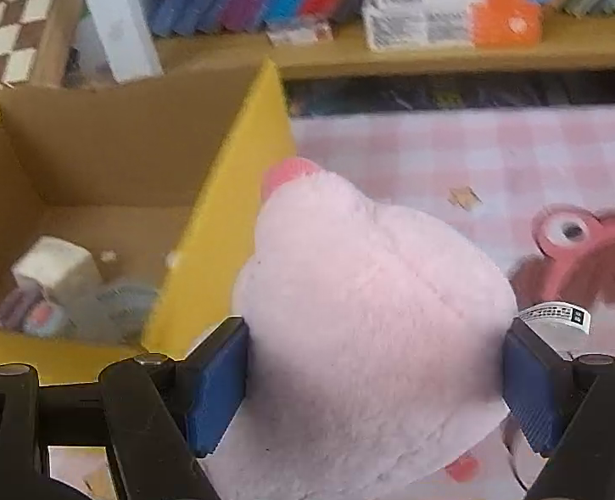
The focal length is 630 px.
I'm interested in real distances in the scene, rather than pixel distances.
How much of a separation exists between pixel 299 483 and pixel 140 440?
6.3 centimetres

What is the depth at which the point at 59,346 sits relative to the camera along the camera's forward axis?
0.815 feet

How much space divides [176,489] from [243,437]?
0.066 meters

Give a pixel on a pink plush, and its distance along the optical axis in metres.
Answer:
(366, 319), 0.118 metres

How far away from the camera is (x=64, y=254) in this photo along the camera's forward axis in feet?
1.351

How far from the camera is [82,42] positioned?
0.585m

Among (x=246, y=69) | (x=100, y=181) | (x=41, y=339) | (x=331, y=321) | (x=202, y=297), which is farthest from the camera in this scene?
(x=100, y=181)

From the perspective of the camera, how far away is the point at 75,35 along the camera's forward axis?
1.865ft

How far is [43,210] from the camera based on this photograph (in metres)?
0.508

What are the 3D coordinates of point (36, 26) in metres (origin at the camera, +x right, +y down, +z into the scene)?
(-0.246, -0.190, 0.502)

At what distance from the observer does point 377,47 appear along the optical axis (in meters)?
0.511

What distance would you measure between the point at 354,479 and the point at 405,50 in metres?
0.441

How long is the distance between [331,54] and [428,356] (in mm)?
450

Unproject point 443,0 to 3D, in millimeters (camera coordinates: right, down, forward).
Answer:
(107, -198, 469)

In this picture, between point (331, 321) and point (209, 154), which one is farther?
point (209, 154)

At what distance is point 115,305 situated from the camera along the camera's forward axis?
1.215 ft

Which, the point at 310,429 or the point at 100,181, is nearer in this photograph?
the point at 310,429

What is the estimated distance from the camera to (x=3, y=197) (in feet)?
1.513
